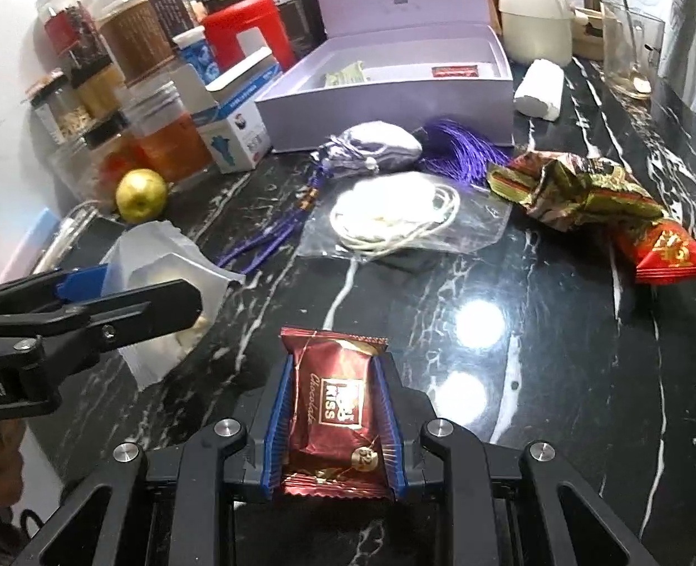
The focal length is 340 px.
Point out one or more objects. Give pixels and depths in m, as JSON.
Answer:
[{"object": "chocolate packet", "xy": [336, 406], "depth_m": 0.104}]

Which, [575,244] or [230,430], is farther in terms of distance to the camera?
[575,244]

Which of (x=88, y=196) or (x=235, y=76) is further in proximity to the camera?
(x=88, y=196)

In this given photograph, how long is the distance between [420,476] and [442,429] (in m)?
0.014

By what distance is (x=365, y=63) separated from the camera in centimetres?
39.9

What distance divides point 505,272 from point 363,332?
82 mm

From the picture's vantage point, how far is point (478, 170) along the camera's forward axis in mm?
211

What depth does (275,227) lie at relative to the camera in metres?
0.238

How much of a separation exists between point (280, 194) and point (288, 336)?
0.173 m

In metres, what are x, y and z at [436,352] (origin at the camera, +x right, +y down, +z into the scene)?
(0.041, 0.032, 0.153)

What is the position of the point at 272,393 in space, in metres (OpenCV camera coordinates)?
(-0.021, 0.031, 0.091)

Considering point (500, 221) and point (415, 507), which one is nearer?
point (415, 507)

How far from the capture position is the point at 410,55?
37.3 cm

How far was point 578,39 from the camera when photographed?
1.047 feet

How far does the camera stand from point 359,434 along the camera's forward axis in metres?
0.099

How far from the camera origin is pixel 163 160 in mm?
283

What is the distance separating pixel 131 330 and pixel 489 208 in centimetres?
19.8

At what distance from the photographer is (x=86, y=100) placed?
28.7cm
